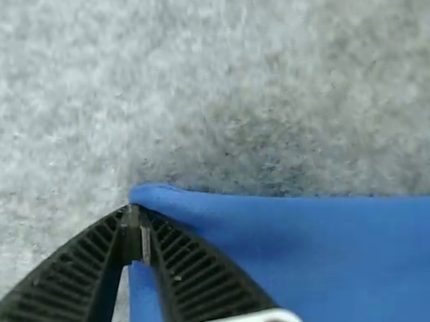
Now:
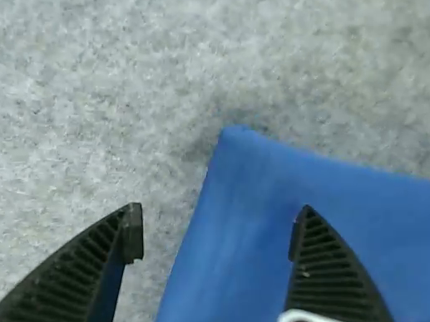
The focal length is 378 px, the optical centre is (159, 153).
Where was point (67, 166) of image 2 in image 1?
out of view
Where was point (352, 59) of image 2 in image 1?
[282, 91]
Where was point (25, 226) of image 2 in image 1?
out of view
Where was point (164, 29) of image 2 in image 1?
[50, 107]
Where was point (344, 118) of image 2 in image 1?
[296, 158]
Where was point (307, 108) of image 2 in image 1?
[247, 157]
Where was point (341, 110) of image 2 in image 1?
[290, 151]
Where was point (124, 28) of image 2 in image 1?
[4, 117]
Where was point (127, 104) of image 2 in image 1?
[38, 196]
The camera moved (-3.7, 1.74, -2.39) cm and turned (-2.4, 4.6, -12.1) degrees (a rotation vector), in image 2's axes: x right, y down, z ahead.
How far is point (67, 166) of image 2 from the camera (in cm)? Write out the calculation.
Match in image 1: out of view, so can't triangulate
Depth: about 15.1 cm
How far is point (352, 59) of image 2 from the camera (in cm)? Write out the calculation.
Match in image 1: (282, 91)
Lens distortion: small
With the camera's turn undone = (282, 91) rotated by (2.4, -4.6, 12.1) degrees = (262, 100)
Disparity in x = 262 - 352 = -90 px
Pixels from centre = 262 - 159 = 103 px
Depth = (focal length * move right - pixels from centre * move ahead) / disparity = (378 * (-3.7) - 103 * (-2.39)) / (-90) = (-1398.6 - (-246.17)) / (-90) = -1152.43 / (-90) = 12.8 cm
